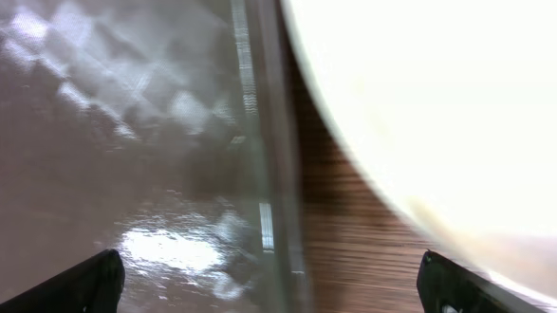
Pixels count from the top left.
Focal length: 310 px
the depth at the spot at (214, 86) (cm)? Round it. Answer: 10 cm.
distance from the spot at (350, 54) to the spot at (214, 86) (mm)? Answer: 45 mm.
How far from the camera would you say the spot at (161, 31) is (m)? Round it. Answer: 0.10 m.
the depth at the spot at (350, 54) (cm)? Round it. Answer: 9 cm.
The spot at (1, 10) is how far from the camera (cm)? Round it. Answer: 11 cm.
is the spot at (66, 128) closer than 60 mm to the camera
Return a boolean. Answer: False
